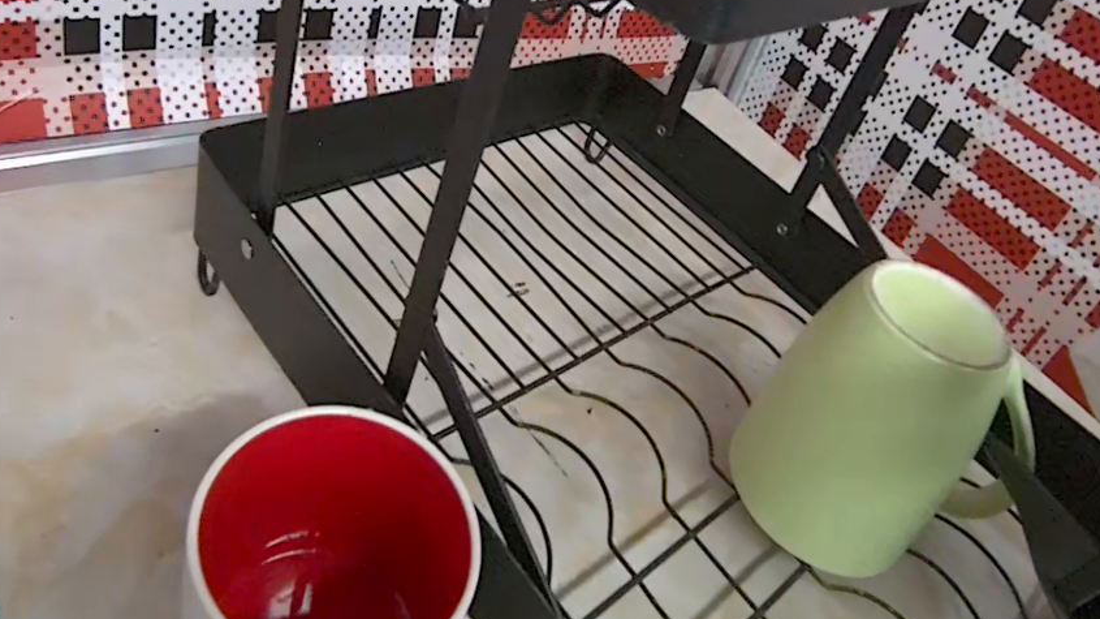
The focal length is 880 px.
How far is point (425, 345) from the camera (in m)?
0.300
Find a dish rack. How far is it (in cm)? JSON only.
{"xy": [505, 232], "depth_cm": 50.6}
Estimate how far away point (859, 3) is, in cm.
23.4
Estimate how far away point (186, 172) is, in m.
0.476
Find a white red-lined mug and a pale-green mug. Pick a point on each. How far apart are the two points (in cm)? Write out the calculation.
White red-lined mug: pixel (332, 515), depth: about 30.4 cm
Pale-green mug: pixel (879, 400), depth: about 32.8 cm
Offset across the image: about 20.2 cm
Depth offset = 32.8 - 30.4 = 2.4 cm
Total distance = sqrt(offset across the image^2 + depth offset^2) = sqrt(20.2^2 + 2.4^2) = 20.3 cm
